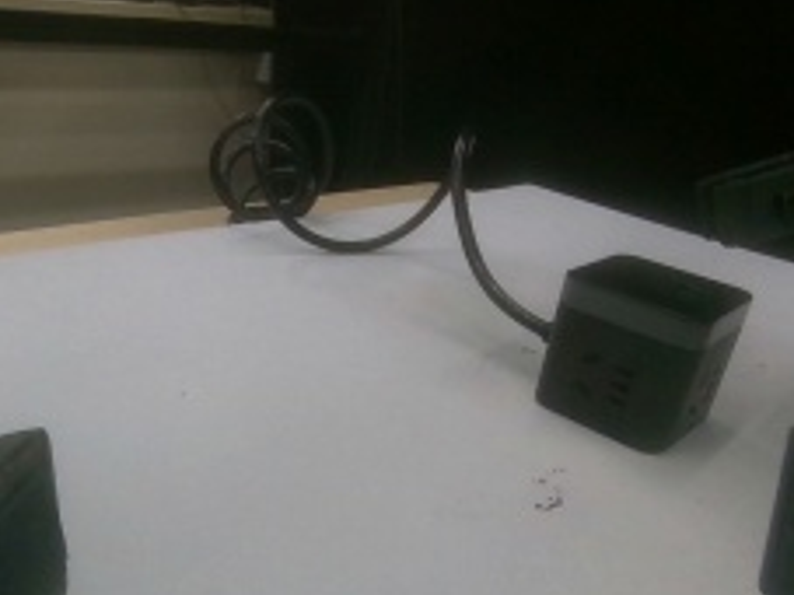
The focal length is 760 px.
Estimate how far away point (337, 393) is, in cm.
31.4
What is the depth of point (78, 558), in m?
0.213
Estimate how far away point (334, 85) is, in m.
1.329
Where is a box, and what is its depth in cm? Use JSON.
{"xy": [641, 348], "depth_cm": 28.1}
